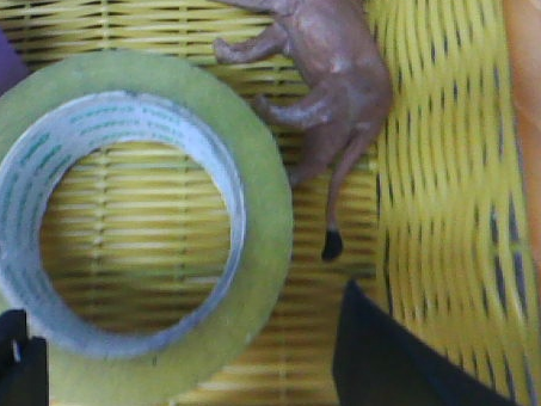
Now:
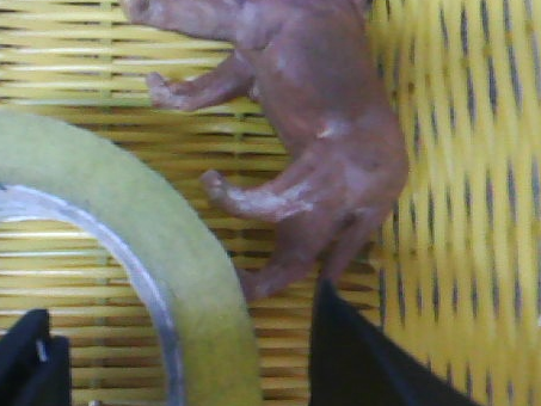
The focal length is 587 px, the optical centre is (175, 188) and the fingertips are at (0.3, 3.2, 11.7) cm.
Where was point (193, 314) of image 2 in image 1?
[251, 166]
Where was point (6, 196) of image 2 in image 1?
[135, 102]
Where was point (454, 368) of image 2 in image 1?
[424, 225]
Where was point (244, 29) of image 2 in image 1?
[279, 1]
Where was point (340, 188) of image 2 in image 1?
[345, 105]
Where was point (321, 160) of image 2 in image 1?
[332, 86]
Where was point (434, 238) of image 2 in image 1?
[411, 142]
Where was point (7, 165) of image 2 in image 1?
[136, 81]
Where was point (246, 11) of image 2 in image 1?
out of view
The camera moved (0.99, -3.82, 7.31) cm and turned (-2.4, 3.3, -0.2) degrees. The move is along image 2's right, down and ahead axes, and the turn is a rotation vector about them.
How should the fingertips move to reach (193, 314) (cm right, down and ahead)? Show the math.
Same point in image 1: (251, 166)
Lens distortion: small
Corrected for the turn = (251, 166) rotated by (2.4, -3.3, 0.2) degrees = (217, 142)
Parallax in y = 142 - 314 = -172 px
Pixels from centre = 142 - 188 = -46 px
Depth = (focal length * move down - pixels from centre * move ahead) / parallax = (587 * (-3.82) - (-46) * 7.31) / (-172) = (-2242.34 - (-336.26)) / (-172) = -1906.08 / (-172) = 11.1 cm
Right of the camera = (x - centre x) * depth / focal length = (193 - 175) * 11.1 / 587 = 0.3 cm
Down from the camera = (y - centre y) * depth / focal length = (314 - 188) * 11.1 / 587 = 2.4 cm
Offset = (right, down, depth) - fingertips = (0.3, 2.4, 11.1) - (0.3, 3.2, 11.7) = (0.0, -0.8, -0.6) cm
Between the fingers? yes
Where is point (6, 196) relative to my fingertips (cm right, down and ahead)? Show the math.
Same point in image 1: (135, 102)
Lens distortion: small
Corrected for the turn = (135, 102) rotated by (2.4, -3.3, 0.2) degrees = (101, 76)
Parallax in y = 76 - 196 = -120 px
Pixels from centre = 76 - 188 = -112 px
Depth = (focal length * move down - pixels from centre * move ahead) / parallax = (587 * (-3.82) - (-112) * 7.31) / (-120) = (-2242.34 - (-818.72)) / (-120) = -1423.62 / (-120) = 11.9 cm
Right of the camera = (x - centre x) * depth / focal length = (6 - 175) * 11.9 / 587 = -3.4 cm
Down from the camera = (y - centre y) * depth / focal length = (196 - 188) * 11.9 / 587 = 0.2 cm
Offset = (right, down, depth) - fingertips = (-3.4, 0.2, 11.9) - (0.3, 3.2, 11.7) = (-3.7, -3.0, 0.2) cm
Between the fingers? no
